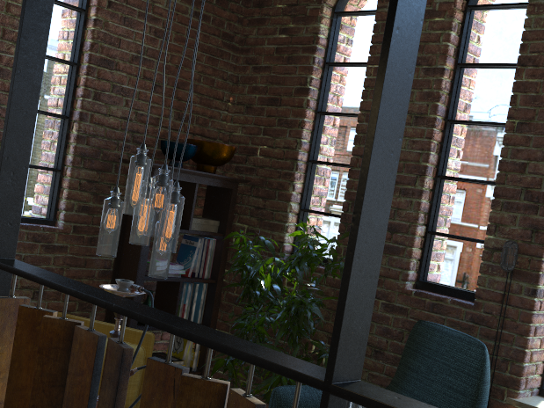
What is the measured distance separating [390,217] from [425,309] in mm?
550

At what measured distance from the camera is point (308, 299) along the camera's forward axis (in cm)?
408

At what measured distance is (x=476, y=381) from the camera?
11.5ft

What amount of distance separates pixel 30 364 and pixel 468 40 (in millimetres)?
3604

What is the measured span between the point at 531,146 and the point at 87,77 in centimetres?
245

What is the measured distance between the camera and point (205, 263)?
4908 millimetres

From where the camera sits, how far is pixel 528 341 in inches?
147

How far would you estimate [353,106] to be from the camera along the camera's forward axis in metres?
4.75

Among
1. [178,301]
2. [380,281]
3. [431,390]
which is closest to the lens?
[431,390]

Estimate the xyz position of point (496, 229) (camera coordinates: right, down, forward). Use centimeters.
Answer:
(113, 13, 391)

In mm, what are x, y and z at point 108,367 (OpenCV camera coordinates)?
(-224, 224, 1054)

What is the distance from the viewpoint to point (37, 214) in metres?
4.46

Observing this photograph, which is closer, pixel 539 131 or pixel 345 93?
pixel 539 131

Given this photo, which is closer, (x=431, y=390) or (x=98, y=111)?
(x=431, y=390)

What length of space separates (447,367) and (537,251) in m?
0.71

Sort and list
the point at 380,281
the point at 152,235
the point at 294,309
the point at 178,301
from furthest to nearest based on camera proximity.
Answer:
the point at 178,301
the point at 380,281
the point at 294,309
the point at 152,235

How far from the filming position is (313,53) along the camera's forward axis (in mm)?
4834

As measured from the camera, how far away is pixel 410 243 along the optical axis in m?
4.22

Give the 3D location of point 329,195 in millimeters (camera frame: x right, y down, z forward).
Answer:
(353, -51, 4807)

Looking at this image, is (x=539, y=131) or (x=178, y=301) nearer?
(x=539, y=131)

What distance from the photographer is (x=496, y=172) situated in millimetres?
4084

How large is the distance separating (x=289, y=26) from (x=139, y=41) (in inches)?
38.3

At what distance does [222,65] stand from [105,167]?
113 centimetres
